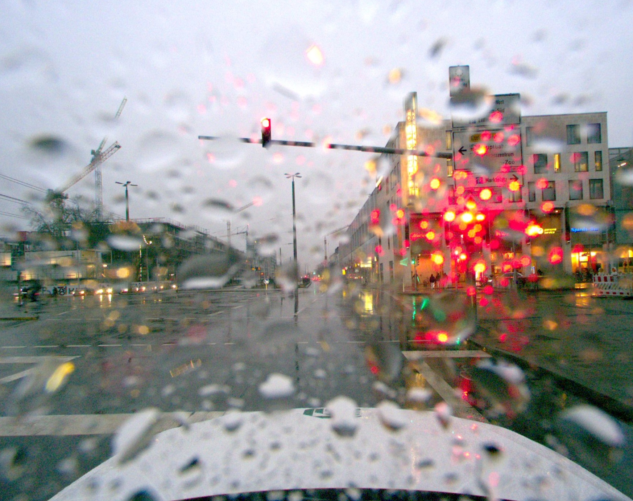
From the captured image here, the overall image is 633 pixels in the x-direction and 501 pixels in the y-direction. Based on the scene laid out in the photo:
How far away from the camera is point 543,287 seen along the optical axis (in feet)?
75.6

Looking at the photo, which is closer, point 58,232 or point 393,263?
point 393,263

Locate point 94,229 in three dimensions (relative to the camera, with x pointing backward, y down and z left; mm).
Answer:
(-80002, -4386, 49100)

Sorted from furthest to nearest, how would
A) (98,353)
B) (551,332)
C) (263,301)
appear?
(263,301) → (551,332) → (98,353)

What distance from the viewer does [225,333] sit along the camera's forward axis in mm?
9234

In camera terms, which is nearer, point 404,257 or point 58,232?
point 404,257

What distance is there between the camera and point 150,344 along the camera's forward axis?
26.1ft

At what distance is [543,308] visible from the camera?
12485mm

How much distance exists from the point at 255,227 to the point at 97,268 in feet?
166

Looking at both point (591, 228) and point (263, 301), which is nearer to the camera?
point (263, 301)

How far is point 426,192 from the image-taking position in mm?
10952

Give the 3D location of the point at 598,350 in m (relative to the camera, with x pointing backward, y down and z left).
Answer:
(-5.88, 1.73, -4.92)

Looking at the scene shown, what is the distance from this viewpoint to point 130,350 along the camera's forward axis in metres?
7.42

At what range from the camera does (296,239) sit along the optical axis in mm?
46273

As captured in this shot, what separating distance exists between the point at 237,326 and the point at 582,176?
10661 millimetres

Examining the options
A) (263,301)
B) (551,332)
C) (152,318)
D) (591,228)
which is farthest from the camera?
(591,228)

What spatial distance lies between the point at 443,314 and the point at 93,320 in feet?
41.6

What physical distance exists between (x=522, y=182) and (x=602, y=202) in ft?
147

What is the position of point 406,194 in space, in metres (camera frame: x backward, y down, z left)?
(-11.13, -1.74, -2.84)

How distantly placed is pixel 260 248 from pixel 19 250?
35323 mm

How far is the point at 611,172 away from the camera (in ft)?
30.7

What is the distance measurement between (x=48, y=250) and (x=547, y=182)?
92.0 metres

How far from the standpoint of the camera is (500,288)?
24.8 metres
